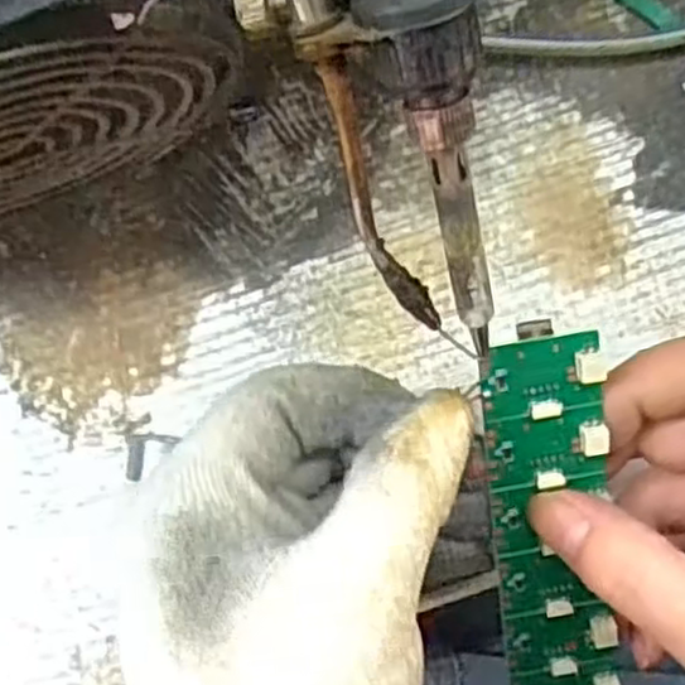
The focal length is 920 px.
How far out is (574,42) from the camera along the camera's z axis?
0.282 metres

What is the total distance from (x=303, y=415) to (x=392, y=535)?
4.2 cm

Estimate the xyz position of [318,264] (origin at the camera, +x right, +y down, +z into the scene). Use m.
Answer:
(-0.007, -0.024, 0.287)

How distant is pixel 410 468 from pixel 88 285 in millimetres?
136

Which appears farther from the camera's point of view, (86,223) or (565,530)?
(86,223)

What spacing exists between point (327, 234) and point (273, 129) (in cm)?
3.6

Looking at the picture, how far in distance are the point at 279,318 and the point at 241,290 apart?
0.014 meters

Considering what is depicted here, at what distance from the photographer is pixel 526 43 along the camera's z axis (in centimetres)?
28.4

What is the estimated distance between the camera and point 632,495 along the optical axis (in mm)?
256

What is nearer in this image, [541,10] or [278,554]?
[278,554]

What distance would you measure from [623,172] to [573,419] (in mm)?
97

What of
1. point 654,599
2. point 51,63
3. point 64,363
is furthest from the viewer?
point 64,363

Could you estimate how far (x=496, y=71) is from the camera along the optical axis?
28.7 centimetres

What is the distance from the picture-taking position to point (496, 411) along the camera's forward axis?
0.229m

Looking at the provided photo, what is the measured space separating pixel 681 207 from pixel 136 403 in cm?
18.1

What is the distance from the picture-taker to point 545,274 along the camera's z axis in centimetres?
28.6

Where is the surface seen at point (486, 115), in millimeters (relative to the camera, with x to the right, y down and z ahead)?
(45, -71, 288)

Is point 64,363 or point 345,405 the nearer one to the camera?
point 345,405

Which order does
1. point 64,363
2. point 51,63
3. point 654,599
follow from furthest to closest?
point 64,363 → point 654,599 → point 51,63

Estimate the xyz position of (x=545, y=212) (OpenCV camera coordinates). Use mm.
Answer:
(64, -41, 286)

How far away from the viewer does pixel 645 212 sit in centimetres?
28.6

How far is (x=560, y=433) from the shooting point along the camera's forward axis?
231 mm

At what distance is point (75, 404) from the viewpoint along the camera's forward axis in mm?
286
